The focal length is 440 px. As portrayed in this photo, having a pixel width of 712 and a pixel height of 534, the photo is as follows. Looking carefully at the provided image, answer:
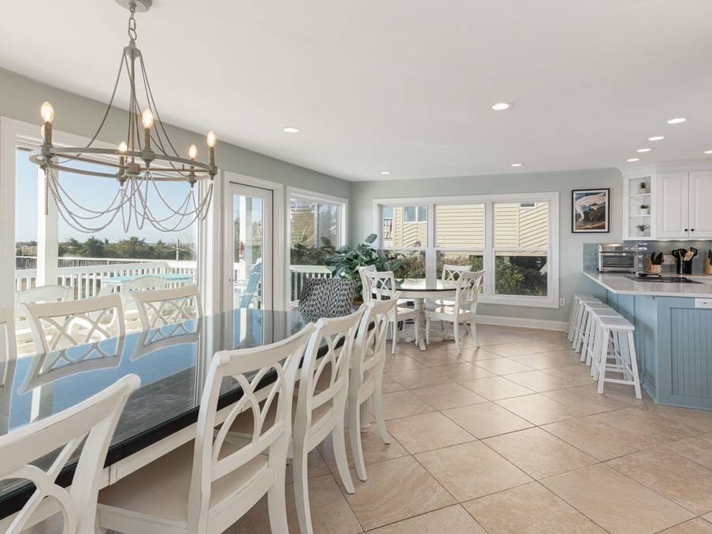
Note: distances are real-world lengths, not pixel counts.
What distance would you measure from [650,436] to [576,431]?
17.8 inches

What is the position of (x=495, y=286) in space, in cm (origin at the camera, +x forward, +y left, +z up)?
(685, -219, -30)

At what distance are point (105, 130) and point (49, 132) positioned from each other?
2.19m

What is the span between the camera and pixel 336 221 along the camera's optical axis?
24.3 feet

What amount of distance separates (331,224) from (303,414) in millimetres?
5653

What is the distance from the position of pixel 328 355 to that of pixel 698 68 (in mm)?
2835

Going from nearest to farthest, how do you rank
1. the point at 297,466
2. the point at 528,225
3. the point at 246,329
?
the point at 297,466
the point at 246,329
the point at 528,225

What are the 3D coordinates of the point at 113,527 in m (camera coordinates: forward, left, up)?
(1.37, 0.72, -0.78)

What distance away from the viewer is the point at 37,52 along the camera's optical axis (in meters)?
2.58

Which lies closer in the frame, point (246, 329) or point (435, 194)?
point (246, 329)

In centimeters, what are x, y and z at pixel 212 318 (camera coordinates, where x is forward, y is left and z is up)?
(295, 94, -34)

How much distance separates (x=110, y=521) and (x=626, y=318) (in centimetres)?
447

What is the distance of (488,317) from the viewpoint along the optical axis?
270 inches

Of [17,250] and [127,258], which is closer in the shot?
[17,250]

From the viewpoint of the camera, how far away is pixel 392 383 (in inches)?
157

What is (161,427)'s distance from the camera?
1283 millimetres

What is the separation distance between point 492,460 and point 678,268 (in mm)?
5020

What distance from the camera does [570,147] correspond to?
15.5ft

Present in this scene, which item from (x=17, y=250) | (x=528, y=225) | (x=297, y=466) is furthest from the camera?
(x=528, y=225)

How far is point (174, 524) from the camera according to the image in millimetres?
1320

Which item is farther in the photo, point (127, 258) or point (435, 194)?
point (435, 194)

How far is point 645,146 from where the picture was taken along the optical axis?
4.65m

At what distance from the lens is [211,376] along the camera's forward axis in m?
1.19
